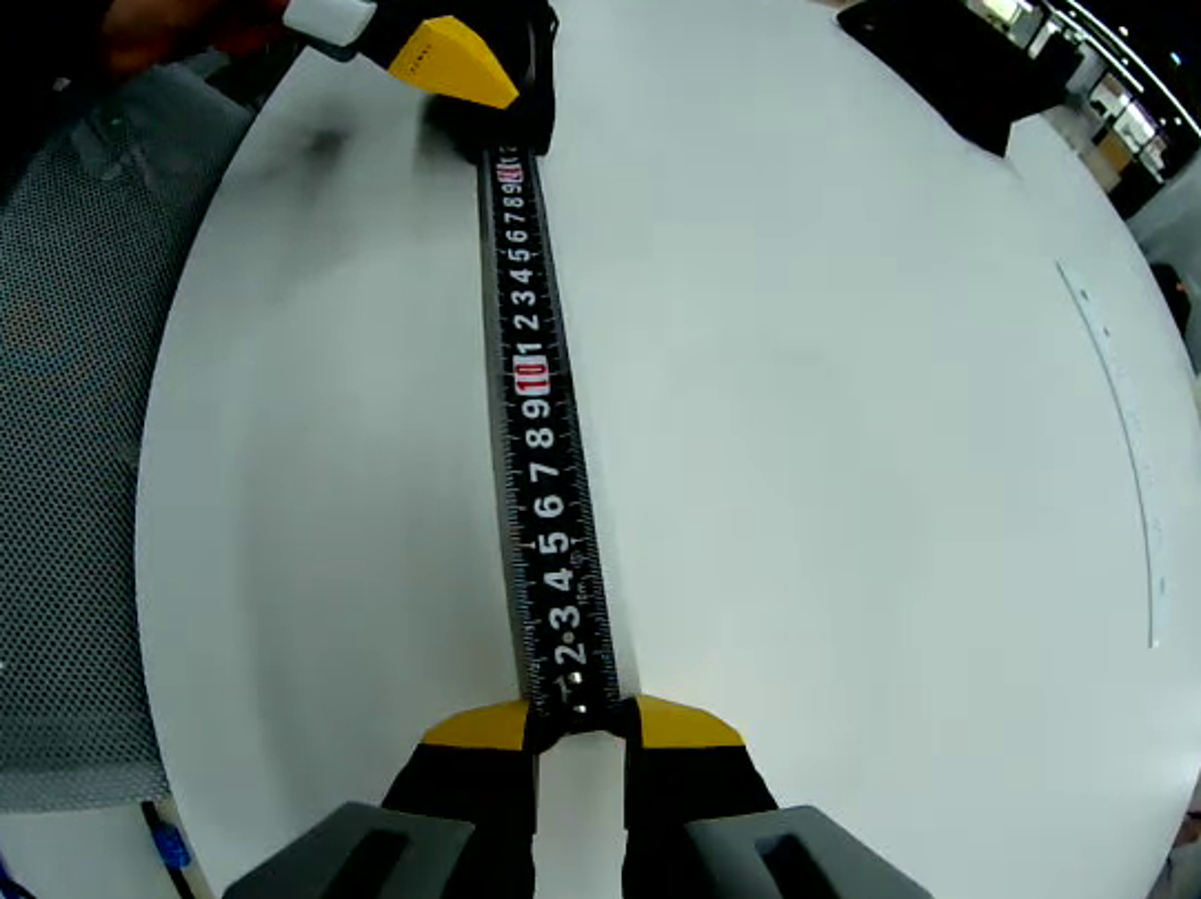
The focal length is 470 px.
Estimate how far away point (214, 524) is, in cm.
13.7
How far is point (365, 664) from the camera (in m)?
0.128
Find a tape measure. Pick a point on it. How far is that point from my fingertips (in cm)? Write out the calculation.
Where the fingertips would meet: pixel (596, 679), depth ≈ 12.5 cm
Tape measure: pixel (549, 533), depth ≈ 12.0 cm
Forward = object depth − fingertip depth = 12.0 − 12.5 = -0.5 cm
Right of the fingertips ≈ -1.3 cm
Down from the fingertips ≈ -4.4 cm
Straight-line distance = √(forward² + right² + down²) = √((-0.5)² + (-1.3)² + (-4.4)²) = 4.6 cm
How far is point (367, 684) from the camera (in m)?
0.127
